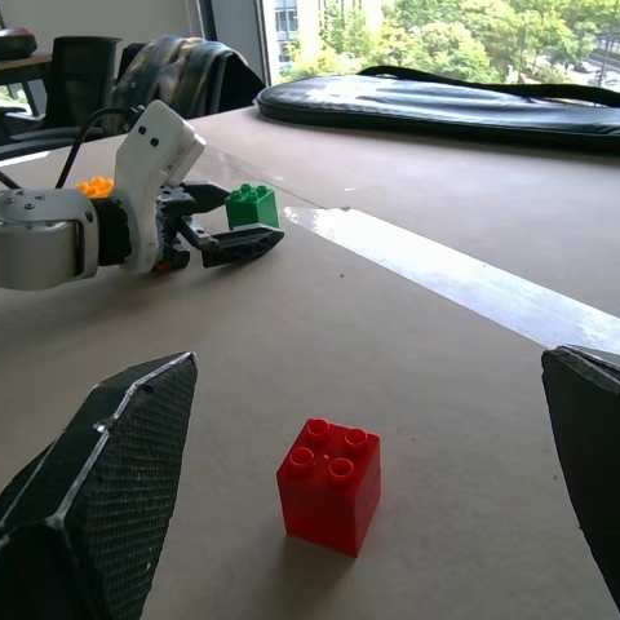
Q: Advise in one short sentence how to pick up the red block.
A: Grip it firmly by two opposite flat sides and lift it straight up.
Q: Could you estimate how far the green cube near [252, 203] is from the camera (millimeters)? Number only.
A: 396
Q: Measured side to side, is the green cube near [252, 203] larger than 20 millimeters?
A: Yes
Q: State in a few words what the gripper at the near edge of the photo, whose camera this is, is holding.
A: Nothing; its jaws are empty.
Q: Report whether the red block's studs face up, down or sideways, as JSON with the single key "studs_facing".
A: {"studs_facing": "up"}
